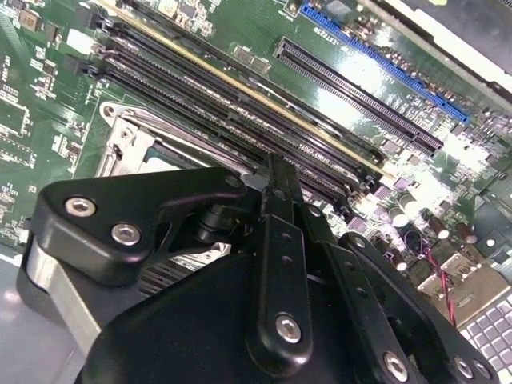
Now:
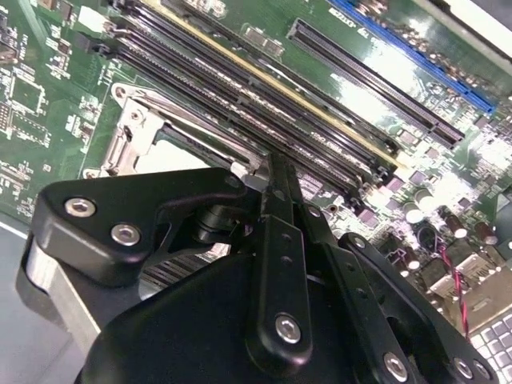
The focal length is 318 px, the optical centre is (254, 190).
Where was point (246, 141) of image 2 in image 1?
[237, 155]
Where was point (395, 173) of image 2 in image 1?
[381, 180]
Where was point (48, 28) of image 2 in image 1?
[32, 49]
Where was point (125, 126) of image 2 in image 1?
[114, 145]
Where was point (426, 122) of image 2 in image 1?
[408, 132]
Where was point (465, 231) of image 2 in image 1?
[447, 232]
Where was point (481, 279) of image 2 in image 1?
[463, 276]
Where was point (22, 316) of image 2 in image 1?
[11, 344]
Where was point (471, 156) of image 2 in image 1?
[449, 162]
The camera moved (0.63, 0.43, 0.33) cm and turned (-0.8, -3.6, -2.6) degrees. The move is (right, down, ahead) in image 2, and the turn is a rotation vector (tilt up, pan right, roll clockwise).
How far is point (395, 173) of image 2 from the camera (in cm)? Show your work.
Match in image 1: (381, 180)
Lens distortion: small
Without the rotation = (381, 180) rotated by (0.8, 3.6, 2.6) degrees = (405, 182)
Shift in x = 405 - 395 = 10 px
Pixels from centre = 405 - 254 = 151 px
Depth = (focal length × move right - pixels from centre × move ahead) / shift = (318 × 0.63 - 151 × 0.33) / 10 = (200.34 - 49.83) / 10 = 150.51 / 10 = 15.1 cm
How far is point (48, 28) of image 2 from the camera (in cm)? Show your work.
Match in image 1: (32, 49)
Lens distortion: small
Without the rotation = (32, 49) rotated by (0.8, 3.6, 2.6) degrees = (66, 40)
Shift in x = 66 - 48 = 18 px
Pixels from centre = 66 - 254 = -188 px
Depth = (focal length × move right - pixels from centre × move ahead) / shift = (318 × 0.63 - (-188) × 0.33) / 18 = (200.34 - (-62.04)) / 18 = 262.38 / 18 = 14.6 cm
